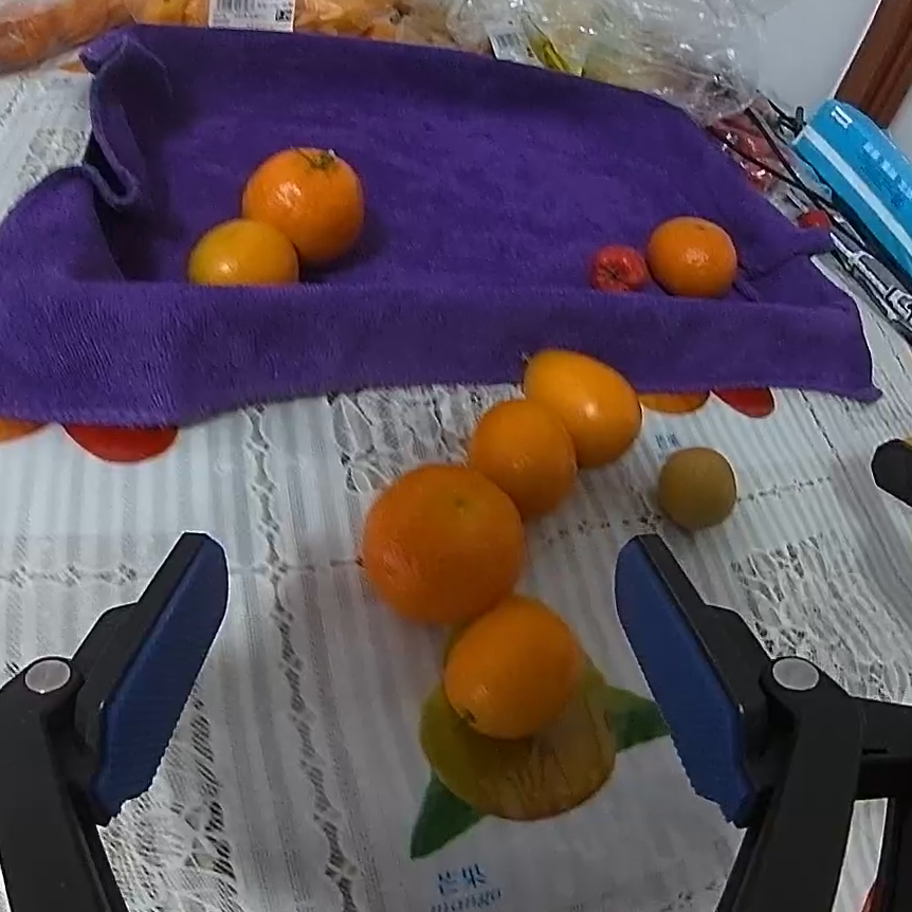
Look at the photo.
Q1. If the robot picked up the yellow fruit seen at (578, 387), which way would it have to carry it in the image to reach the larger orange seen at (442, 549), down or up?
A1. Down.

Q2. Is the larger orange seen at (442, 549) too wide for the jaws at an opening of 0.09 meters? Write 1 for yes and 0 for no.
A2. 0

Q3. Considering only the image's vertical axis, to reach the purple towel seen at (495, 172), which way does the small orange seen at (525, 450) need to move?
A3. Up.

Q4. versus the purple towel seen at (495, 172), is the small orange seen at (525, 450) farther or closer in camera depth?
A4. Closer.

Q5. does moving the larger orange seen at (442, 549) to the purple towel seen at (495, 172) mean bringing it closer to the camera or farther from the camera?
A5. Farther.

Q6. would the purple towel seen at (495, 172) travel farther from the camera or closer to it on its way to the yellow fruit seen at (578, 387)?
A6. Closer.

